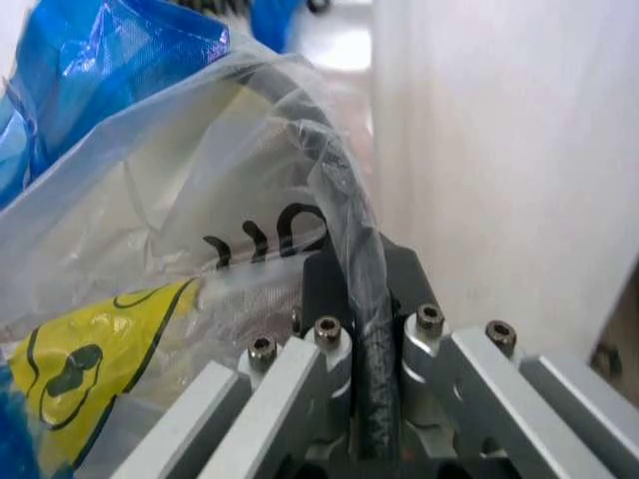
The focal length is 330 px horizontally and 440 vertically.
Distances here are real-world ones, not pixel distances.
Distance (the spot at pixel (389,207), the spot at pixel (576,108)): 22.3cm.
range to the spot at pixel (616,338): 60.4cm.
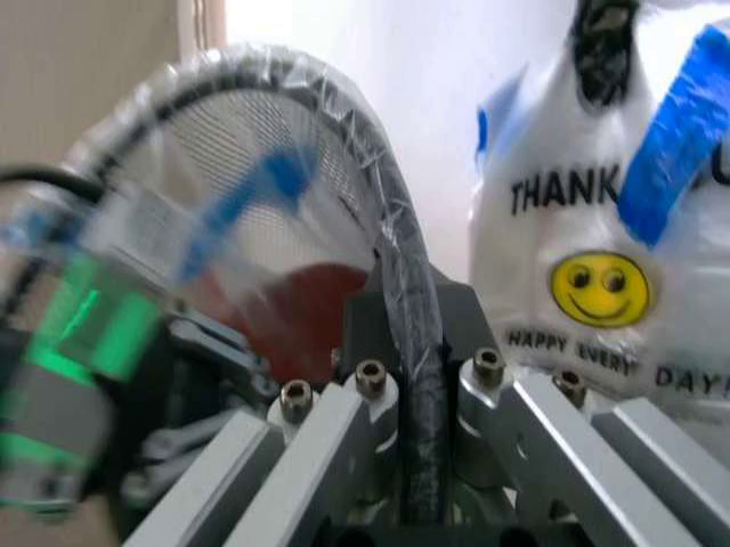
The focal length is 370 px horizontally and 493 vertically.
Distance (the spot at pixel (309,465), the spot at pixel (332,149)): 8.2cm.
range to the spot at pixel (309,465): 6.6cm.
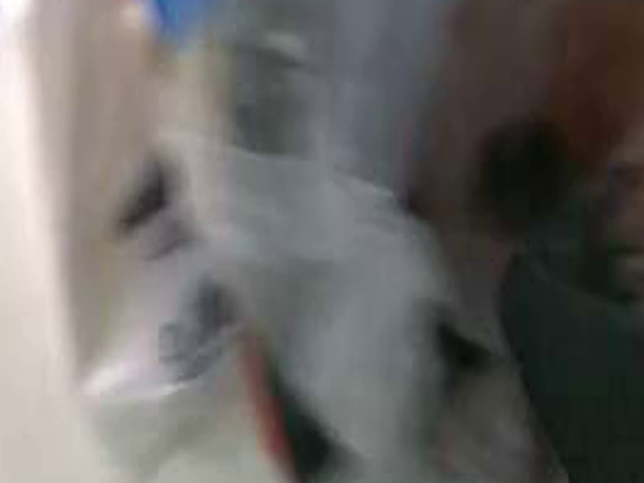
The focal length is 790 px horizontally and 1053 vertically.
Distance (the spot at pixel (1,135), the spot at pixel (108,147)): 5.9cm.
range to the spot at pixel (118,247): 43.7cm.
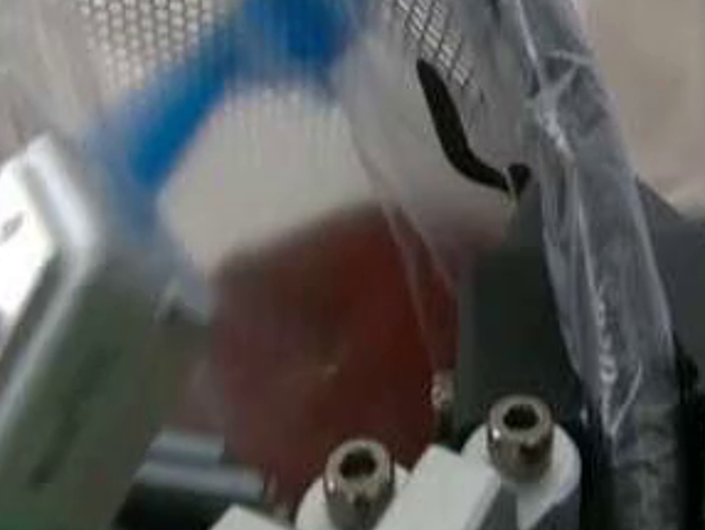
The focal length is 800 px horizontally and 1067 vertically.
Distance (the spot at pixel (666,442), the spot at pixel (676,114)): 36.3cm.
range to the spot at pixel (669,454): 9.0cm.
